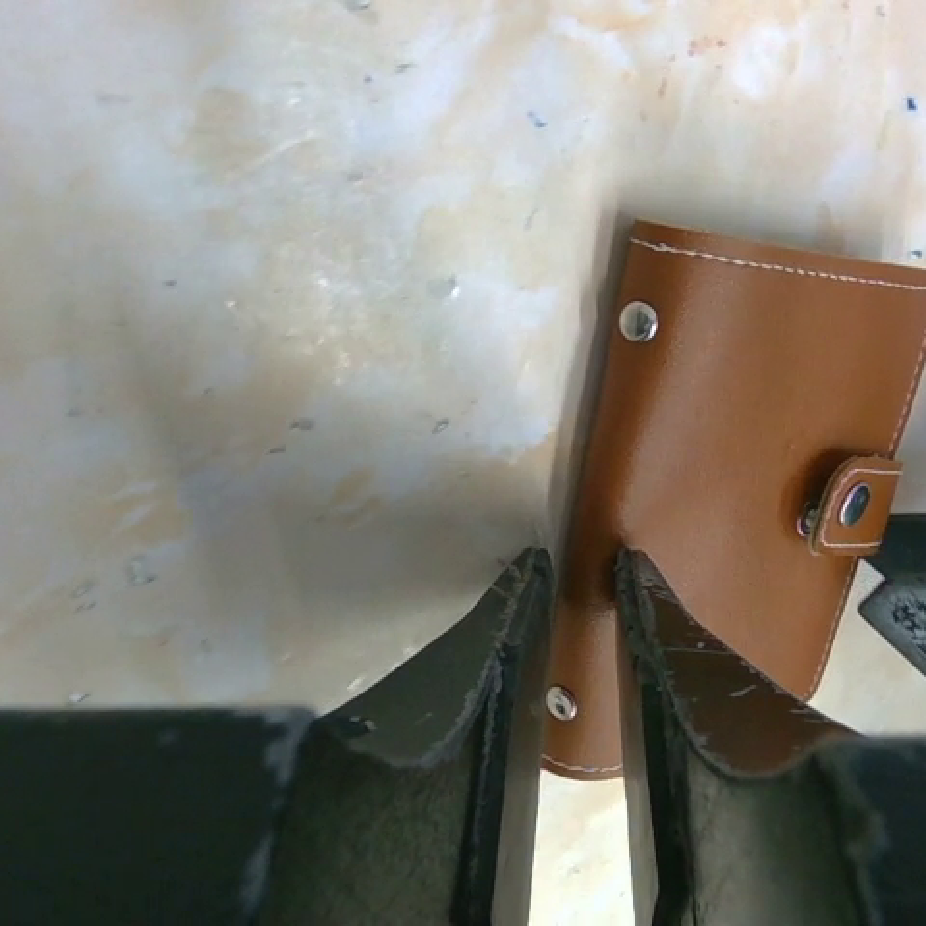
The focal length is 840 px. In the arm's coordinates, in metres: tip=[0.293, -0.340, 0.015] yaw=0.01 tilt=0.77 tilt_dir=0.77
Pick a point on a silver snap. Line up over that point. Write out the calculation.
Silver snap: at (639, 319)
Where the gripper would land: (577, 570)
Offset right in the picture ~ 0.010 m
Offset up in the picture ~ 0.044 m
Picture right, in the arm's axes = (cos(yaw), sin(yaw)) = (cos(0.01), sin(0.01)) = (1.000, 0.010)
Picture up, in the arm's axes = (-sin(yaw), cos(yaw)) = (-0.010, 1.000)
Move = offset right * picture right + offset up * picture up = 0.010 * (1.000, 0.010) + 0.044 * (-0.010, 1.000) = (0.010, 0.044) m
Goal = tip + move = (0.293, -0.340) + (0.010, 0.044) = (0.303, -0.296) m
Distance to move = sqrt(0.010**2 + 0.044**2) = 0.045 m
Lined up before moving (within 0.02 m)? 0.045 >= 0.02, so no
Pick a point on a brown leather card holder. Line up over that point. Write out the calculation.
Brown leather card holder: at (770, 338)
Where the gripper would land: (577, 570)
Offset right in the picture ~ 0.036 m
Offset up in the picture ~ 0.039 m
Picture right, in the arm's axes = (cos(yaw), sin(yaw)) = (cos(0.01), sin(0.01)) = (1.000, 0.010)
Picture up, in the arm's axes = (-sin(yaw), cos(yaw)) = (-0.010, 1.000)
Move = offset right * picture right + offset up * picture up = 0.036 * (1.000, 0.010) + 0.039 * (-0.010, 1.000) = (0.036, 0.039) m
Goal = tip + move = (0.293, -0.340) + (0.036, 0.039) = (0.329, -0.301) m
Distance to move = sqrt(0.036**2 + 0.039**2) = 0.053 m
Lined up before moving (within 0.02 m)? 0.053 >= 0.02, so no
